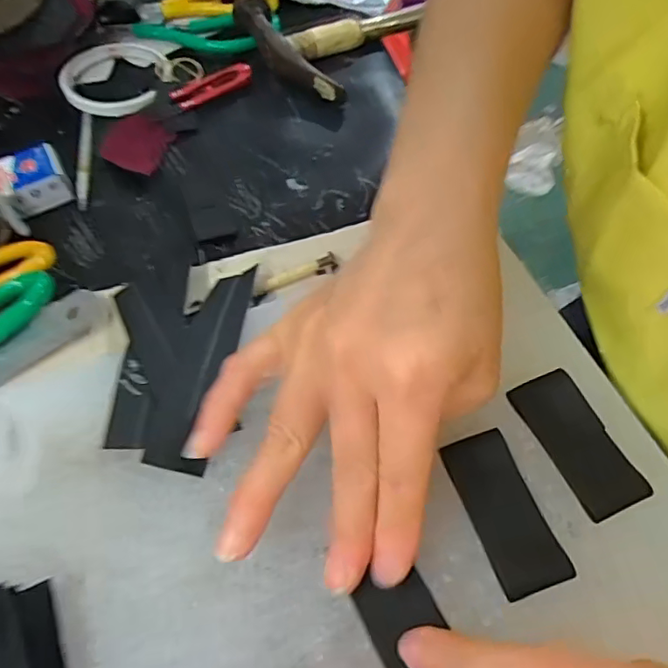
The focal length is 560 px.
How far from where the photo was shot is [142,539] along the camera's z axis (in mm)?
219

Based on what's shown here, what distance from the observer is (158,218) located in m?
0.379

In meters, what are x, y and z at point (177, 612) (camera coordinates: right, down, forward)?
(-0.058, 0.103, 0.206)

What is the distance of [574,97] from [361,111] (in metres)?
0.186

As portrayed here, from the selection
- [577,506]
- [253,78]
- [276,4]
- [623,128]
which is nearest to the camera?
[577,506]

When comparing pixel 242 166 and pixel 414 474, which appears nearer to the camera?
pixel 414 474

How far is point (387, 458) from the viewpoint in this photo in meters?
0.190

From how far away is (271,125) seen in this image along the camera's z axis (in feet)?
1.398

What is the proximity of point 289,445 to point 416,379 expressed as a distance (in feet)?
0.175

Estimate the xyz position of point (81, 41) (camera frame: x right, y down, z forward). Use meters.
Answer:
(-0.208, -0.241, 0.459)

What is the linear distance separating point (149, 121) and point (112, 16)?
5.91 inches

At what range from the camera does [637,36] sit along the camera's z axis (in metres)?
0.243

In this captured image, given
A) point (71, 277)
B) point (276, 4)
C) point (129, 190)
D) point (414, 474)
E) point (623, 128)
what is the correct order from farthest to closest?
point (276, 4) > point (129, 190) > point (71, 277) > point (623, 128) > point (414, 474)

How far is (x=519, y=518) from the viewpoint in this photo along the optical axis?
0.212 m

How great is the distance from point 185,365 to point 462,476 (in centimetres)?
13.7

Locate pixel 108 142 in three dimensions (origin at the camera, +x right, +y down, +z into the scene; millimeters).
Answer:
(-170, -144, 420)

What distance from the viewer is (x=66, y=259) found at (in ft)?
1.192

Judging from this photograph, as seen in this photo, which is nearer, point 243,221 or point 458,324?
point 458,324

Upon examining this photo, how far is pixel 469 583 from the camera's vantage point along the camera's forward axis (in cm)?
20.5

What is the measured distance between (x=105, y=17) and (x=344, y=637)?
0.543 meters

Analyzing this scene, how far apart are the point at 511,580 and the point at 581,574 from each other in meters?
0.026

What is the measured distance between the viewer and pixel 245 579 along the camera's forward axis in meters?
0.211

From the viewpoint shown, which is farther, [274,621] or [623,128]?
[623,128]
